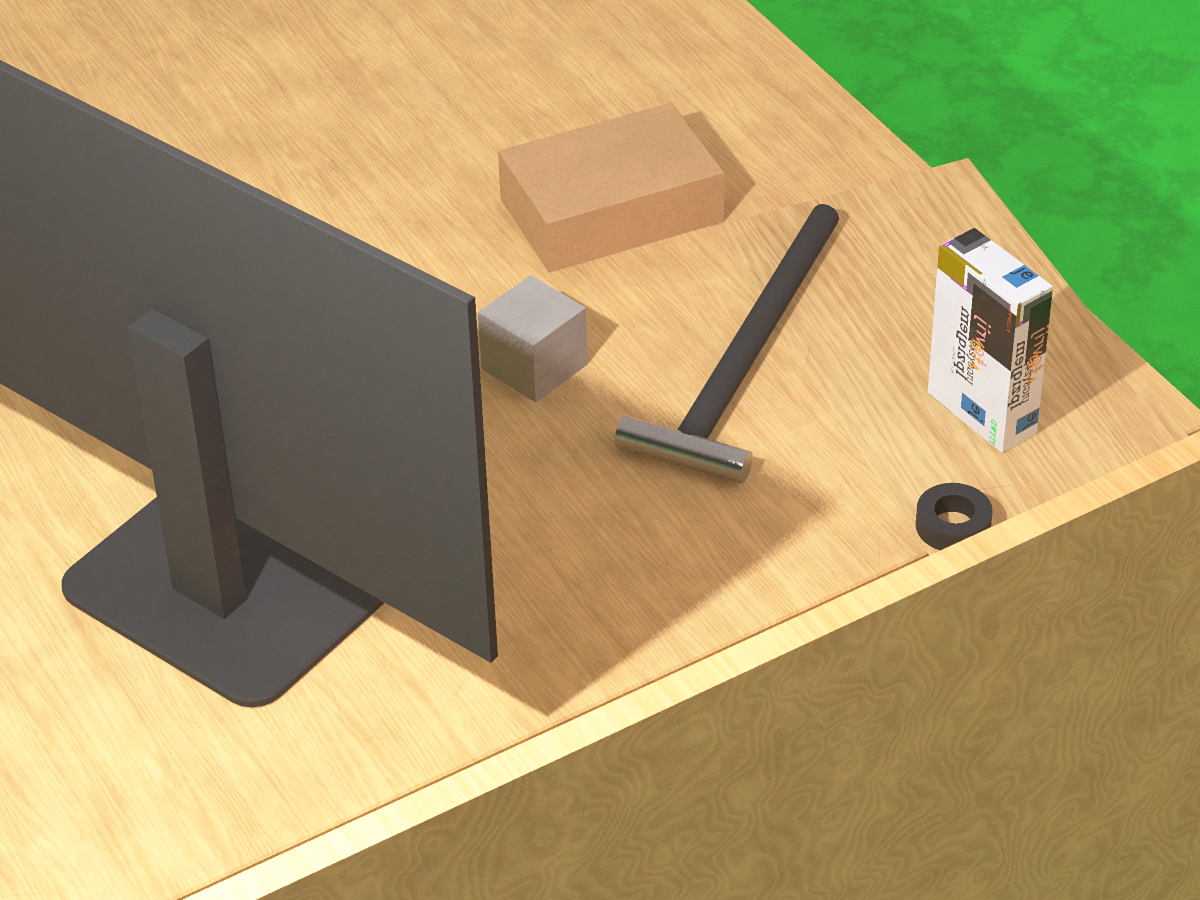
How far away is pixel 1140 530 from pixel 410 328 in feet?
1.614

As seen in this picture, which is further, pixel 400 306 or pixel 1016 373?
pixel 1016 373

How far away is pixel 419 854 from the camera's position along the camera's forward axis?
1609 millimetres

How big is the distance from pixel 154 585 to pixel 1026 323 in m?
0.710

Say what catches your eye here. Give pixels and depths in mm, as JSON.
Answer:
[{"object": "cube", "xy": [533, 338], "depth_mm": 2429}]

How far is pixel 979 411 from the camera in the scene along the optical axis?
2.411 m

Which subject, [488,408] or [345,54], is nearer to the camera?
[488,408]

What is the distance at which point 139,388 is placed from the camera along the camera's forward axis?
215.9cm

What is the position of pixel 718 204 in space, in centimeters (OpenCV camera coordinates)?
(10.4, -21.6, 261.7)

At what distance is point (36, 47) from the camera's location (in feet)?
9.331

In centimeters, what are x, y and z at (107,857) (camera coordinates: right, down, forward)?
(-35.3, 29.2, 212.7)

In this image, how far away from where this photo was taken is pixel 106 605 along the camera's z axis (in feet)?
7.526

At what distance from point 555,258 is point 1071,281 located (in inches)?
44.70

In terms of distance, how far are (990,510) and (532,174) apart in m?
0.534

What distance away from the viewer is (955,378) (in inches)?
95.26

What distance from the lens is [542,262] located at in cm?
259.5

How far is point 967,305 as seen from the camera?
2.359 meters
